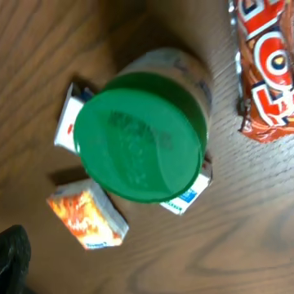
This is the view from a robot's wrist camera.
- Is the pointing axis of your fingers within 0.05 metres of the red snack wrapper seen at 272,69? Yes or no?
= No.
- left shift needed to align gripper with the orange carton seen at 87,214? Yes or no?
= Yes.
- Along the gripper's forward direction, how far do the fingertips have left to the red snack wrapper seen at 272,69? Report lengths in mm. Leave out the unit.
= 73
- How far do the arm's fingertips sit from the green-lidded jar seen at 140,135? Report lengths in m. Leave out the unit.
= 0.047
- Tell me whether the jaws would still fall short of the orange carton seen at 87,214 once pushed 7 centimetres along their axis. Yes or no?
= Yes.
